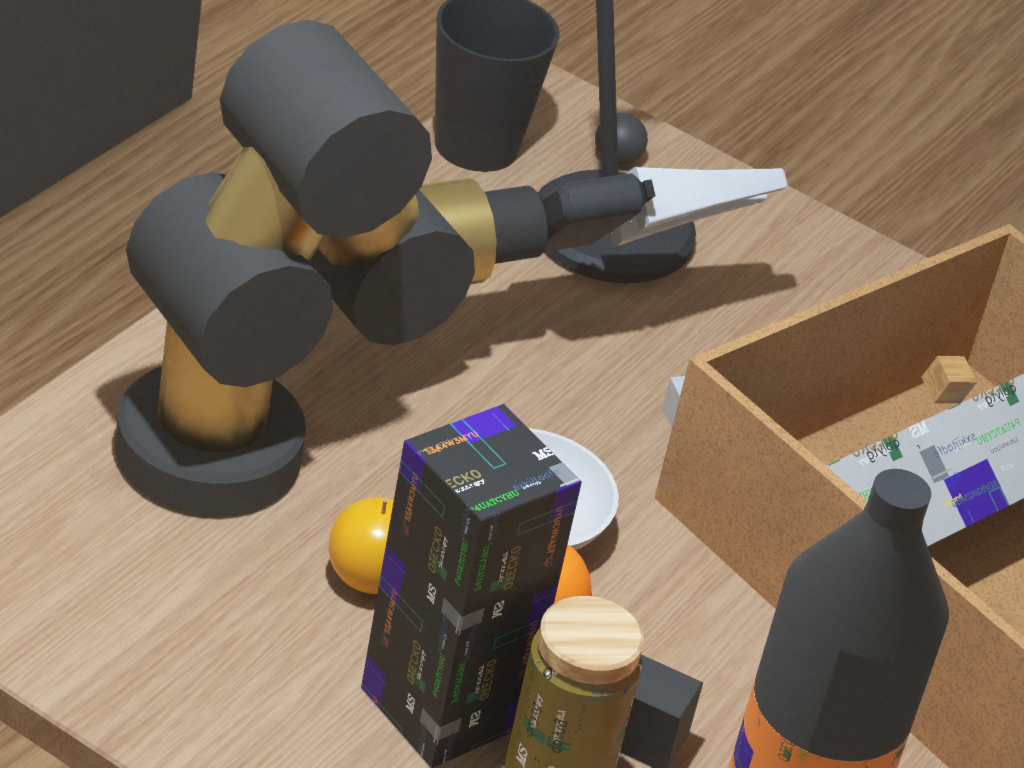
If I'm looking through this camera, how far away is the bottle near (850, 641)?
around 4.9 ft

Estimate the true distance between the jar near (577, 687) and the cup near (489, 78).
around 2.0 ft

What's the camera's distance to the jar near (577, 687)?
around 5.4 ft

Estimate depth: pixel (836, 92).
around 12.6 ft

How much distance separates the camera from pixel (858, 737)?
around 5.1 ft

I'm trying to figure out if the cup near (489, 78) or the box near (466, 580) is closer to the camera. Which?
the box

If I'm looking through this camera, how far away is pixel (246, 27)?
around 12.3 ft

Find the distance between pixel (965, 313) and the camera.
around 6.7 ft

